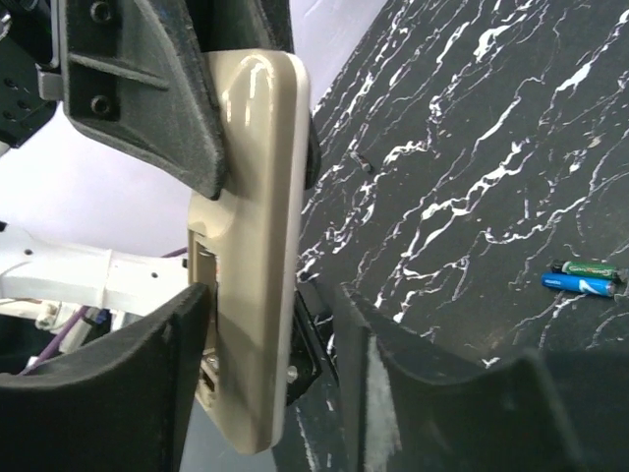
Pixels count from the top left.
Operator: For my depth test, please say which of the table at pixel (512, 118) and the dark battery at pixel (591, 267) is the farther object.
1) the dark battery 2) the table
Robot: 2) the table
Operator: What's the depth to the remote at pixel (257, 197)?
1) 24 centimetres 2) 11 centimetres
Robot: 2) 11 centimetres
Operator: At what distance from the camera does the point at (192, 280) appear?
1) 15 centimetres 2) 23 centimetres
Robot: 1) 15 centimetres
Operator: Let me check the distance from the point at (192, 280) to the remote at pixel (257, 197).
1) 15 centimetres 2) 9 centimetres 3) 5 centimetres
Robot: 3) 5 centimetres
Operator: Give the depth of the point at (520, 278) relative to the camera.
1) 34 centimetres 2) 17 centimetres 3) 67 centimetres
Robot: 1) 34 centimetres
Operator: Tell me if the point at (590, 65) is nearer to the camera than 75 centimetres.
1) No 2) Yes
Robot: 2) Yes
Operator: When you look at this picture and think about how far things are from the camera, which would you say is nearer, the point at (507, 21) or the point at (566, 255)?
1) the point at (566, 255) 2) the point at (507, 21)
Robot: 1) the point at (566, 255)
